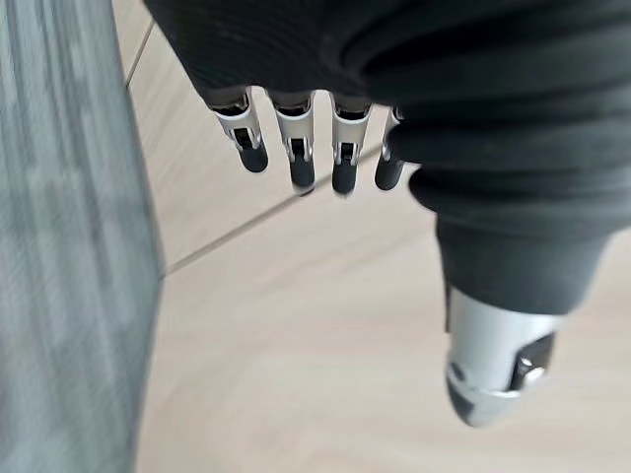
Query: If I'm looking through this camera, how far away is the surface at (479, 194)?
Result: ~5.4 cm
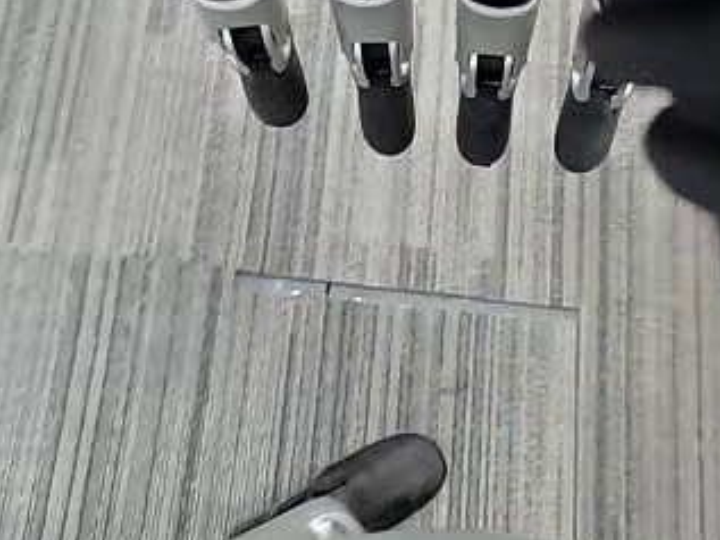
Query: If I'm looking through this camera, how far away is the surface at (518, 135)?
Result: ~69.3 cm
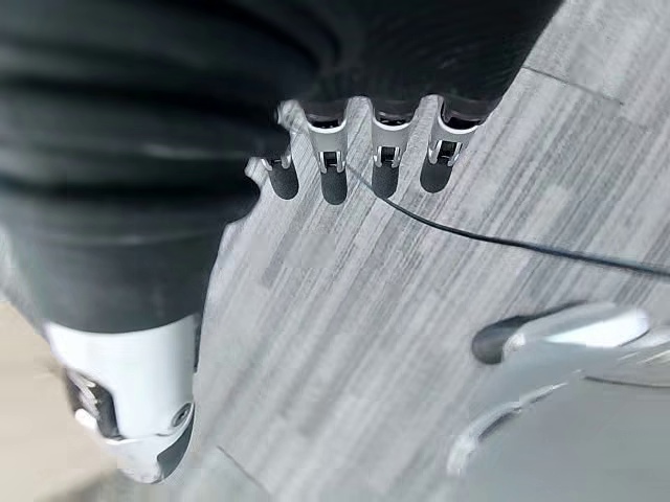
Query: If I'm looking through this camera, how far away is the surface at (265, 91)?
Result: ~6.1 cm
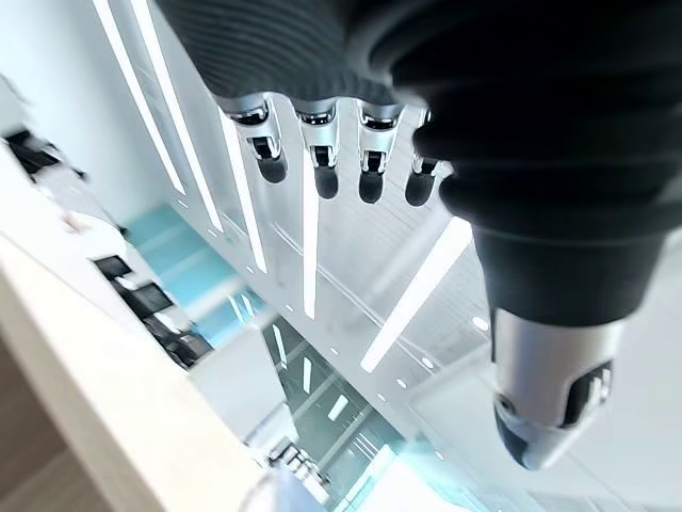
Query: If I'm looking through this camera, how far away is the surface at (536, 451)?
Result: ~8.3 cm
